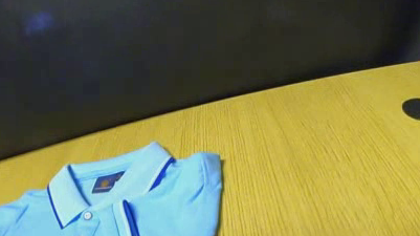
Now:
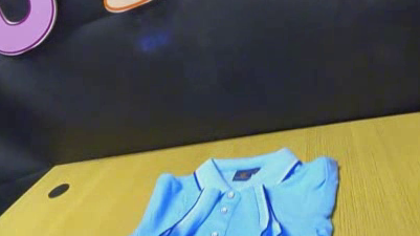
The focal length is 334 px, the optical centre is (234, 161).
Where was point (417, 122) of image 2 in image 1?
[318, 92]
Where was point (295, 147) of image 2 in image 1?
[168, 137]
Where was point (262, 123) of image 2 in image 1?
[125, 110]
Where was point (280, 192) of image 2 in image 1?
[148, 206]
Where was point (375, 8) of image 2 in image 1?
out of view
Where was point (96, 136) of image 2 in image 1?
out of view
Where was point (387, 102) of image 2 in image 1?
[278, 70]
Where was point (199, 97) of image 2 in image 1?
[46, 88]
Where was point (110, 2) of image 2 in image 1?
out of view
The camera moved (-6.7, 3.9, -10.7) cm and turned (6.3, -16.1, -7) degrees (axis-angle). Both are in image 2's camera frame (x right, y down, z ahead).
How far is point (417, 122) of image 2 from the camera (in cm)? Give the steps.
Match in image 1: (318, 92)
Lens distortion: too large to triangulate
Depth by eye ~ 52.4 cm
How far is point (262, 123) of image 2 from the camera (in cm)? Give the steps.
Match in image 1: (125, 110)
Lens distortion: too large to triangulate
Depth by eye ~ 61.9 cm
